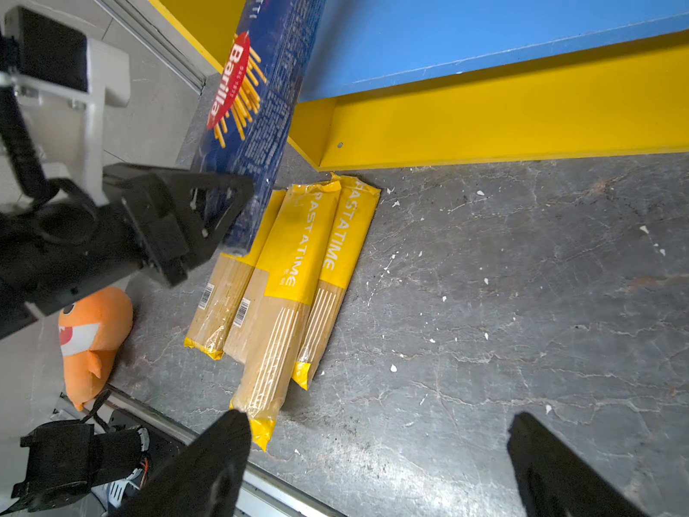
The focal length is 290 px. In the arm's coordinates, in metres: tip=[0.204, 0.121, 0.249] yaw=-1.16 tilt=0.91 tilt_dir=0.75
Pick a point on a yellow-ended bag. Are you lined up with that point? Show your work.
Yellow-ended bag: pixel (360, 196)
Spot straight below the gripper: (468, 391)
Error right in the image ≈ -0.115 m
Error up in the image ≈ 0.234 m
Image right, in the arm's axes = (cos(yaw), sin(yaw)) = (cos(-1.16), sin(-1.16)) = (0.399, -0.917)
Image up, in the arm's axes = (-sin(yaw), cos(yaw)) = (0.917, 0.399)
Move = error right * image right + error up * image up = -0.115 * (0.399, -0.917) + 0.234 * (0.917, 0.399) = (0.169, 0.199) m
Target = tip + move = (0.204, 0.121) + (0.169, 0.199) = (0.373, 0.320) m
Distance to move = sqrt(0.169^2 + 0.199^2) = 0.261 m
Lined up (within 0.02 m)? 0.261 >= 0.02, so no
